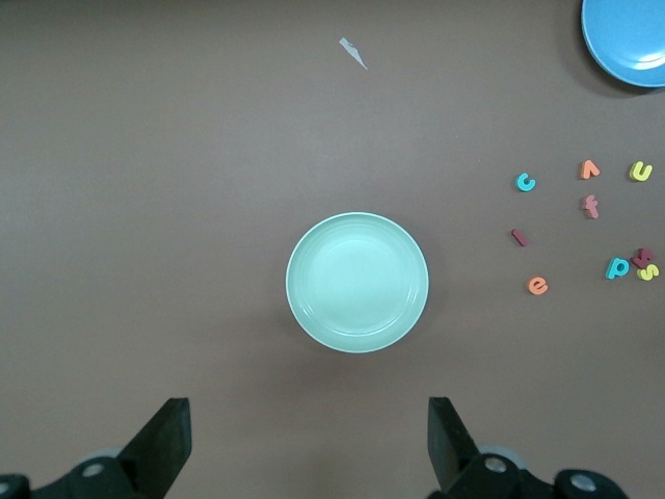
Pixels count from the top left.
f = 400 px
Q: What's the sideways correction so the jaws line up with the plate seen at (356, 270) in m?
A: 0.040 right
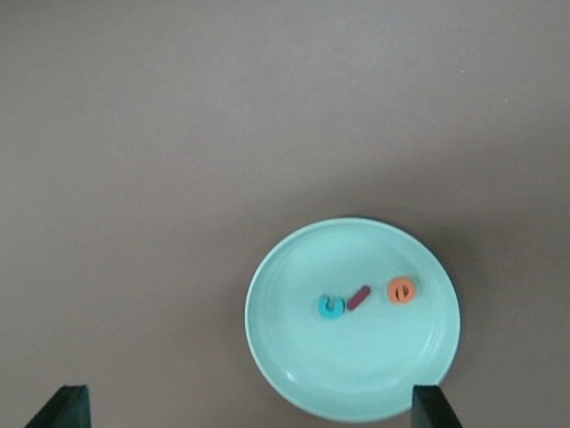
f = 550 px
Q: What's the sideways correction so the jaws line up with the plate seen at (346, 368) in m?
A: 0.067 right
